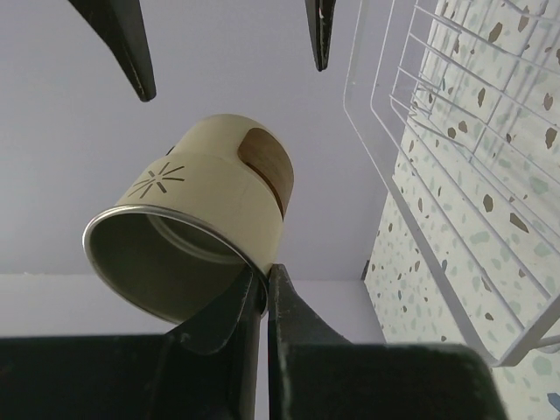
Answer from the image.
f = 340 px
What's the 3D distance the point at <20, 86> to the point at <217, 157> in inches? Roughly is fine. Answer in JSON. Answer: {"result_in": 21}
What's the 3D distance the point at <64, 115> to the point at <416, 137> in inches? Roughly is fine. Answer in JSON. Answer: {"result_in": 21}
What's the 3D distance the point at <370, 182> to the point at <233, 315> in inches? Roughly is fine. Answer in JSON. Answer: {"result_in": 23}
